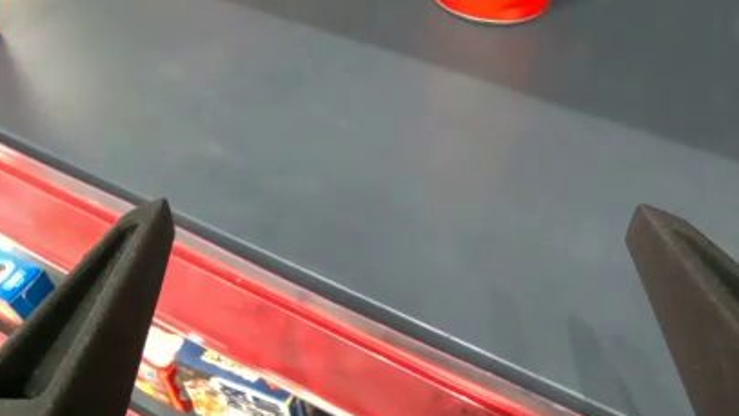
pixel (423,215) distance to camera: 10 in
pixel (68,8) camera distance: 13 in
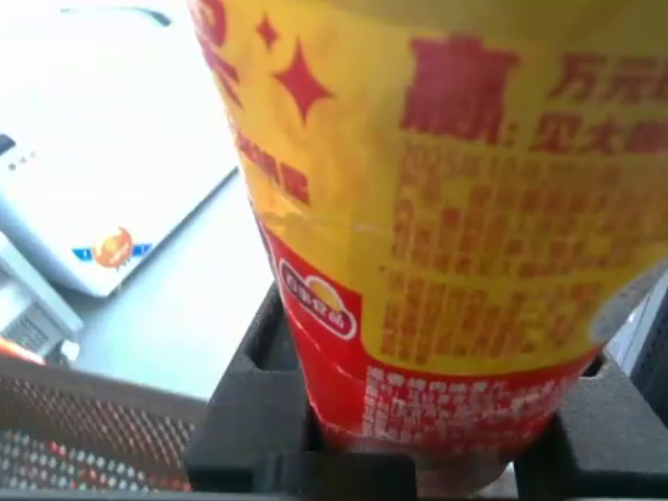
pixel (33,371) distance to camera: 15 in
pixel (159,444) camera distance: 14 in
